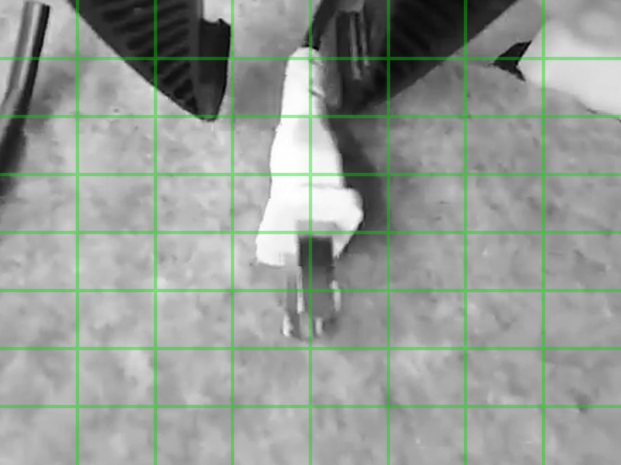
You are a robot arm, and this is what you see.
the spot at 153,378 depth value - 100 mm
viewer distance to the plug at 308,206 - 105 mm
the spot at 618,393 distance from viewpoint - 111 mm
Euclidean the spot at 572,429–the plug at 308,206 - 57 mm
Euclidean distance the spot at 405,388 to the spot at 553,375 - 26 mm
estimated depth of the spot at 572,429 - 107 mm
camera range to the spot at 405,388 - 106 mm
